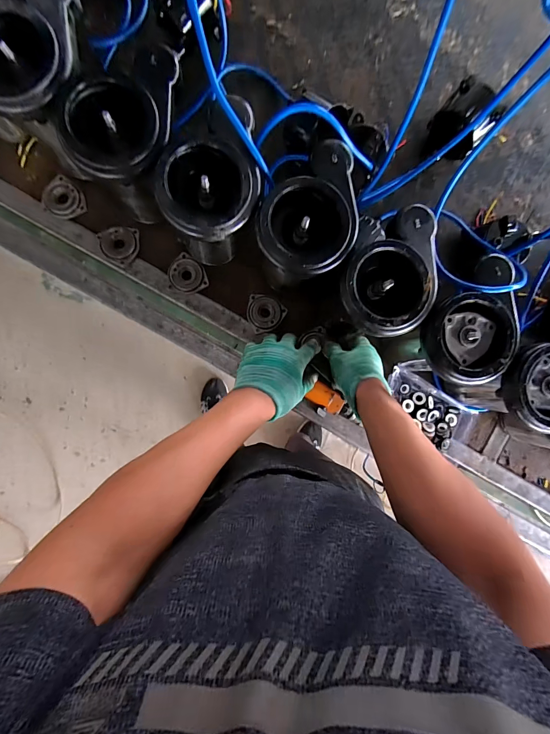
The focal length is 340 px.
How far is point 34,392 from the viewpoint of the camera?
1.270 metres

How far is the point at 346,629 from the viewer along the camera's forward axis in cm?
19.7

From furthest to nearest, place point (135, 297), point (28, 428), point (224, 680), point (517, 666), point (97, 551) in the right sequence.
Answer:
point (28, 428) > point (135, 297) > point (97, 551) > point (517, 666) > point (224, 680)

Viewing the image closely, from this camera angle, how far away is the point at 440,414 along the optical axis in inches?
23.41

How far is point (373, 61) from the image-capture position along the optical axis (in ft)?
1.970

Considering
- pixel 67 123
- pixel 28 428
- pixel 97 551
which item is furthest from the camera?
pixel 28 428

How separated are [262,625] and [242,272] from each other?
1.616ft

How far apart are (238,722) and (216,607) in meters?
0.061

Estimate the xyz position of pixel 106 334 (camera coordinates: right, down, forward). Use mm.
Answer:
(-664, -129, 1321)

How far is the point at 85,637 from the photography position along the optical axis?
8.51 inches

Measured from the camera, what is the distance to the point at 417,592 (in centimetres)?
22.2

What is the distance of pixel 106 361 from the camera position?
1.315 meters

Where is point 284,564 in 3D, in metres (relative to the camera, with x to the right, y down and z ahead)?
(0.006, 0.137, 0.232)

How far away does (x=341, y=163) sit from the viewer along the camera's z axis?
41.5 cm

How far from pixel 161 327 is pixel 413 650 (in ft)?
1.686

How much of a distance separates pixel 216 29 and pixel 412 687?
31.53 inches

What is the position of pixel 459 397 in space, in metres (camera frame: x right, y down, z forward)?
(0.320, 0.054, 0.584)

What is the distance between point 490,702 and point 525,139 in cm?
82.4

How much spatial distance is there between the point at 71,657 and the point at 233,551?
11.1cm

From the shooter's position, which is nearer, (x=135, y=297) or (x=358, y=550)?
(x=358, y=550)

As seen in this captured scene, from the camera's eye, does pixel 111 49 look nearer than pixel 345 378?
No

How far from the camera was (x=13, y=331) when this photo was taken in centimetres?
128.1

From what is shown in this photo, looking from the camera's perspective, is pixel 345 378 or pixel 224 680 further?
pixel 345 378
